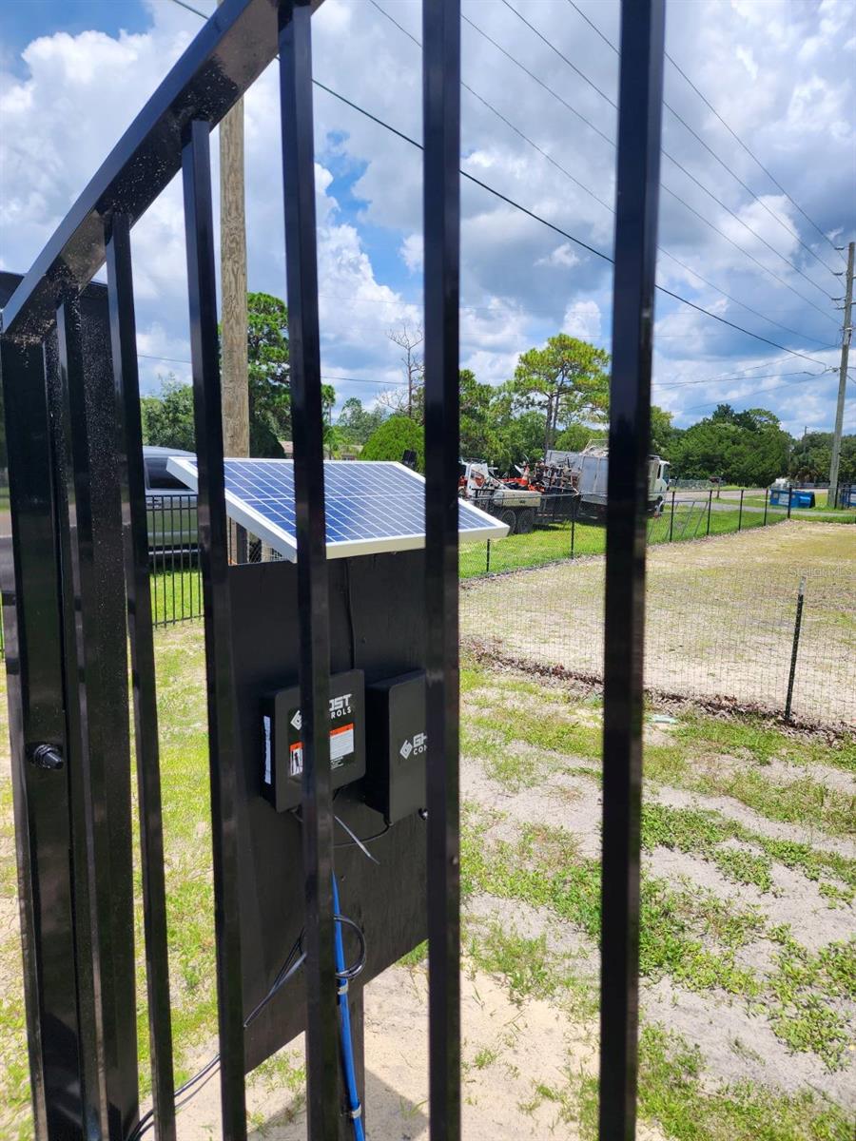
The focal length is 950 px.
### Before I go further, how long is the solar panel aluminum frame at (335, 548)?
0.67 metres

### Is the black steel fence post at (141, 673) more than 0.039 metres wide, edge to edge?
no

### What would the black control box at (396, 746) measure tip to tip?
0.30 metres

### Which of these is closer to the viewer: the black steel fence post at (141, 673) or the solar panel aluminum frame at (335, 548)?
the black steel fence post

